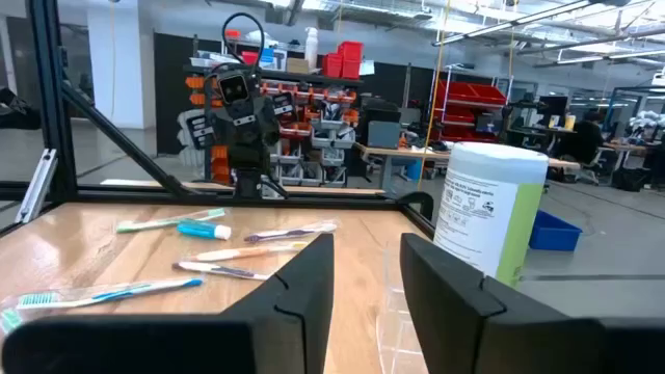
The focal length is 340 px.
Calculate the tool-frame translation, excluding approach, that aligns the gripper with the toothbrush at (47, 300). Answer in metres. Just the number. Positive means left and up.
(+0.329, -0.190)

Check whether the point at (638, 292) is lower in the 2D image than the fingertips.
yes

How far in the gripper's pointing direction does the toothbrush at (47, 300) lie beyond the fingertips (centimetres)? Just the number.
20.4

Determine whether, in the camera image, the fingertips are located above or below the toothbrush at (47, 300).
above

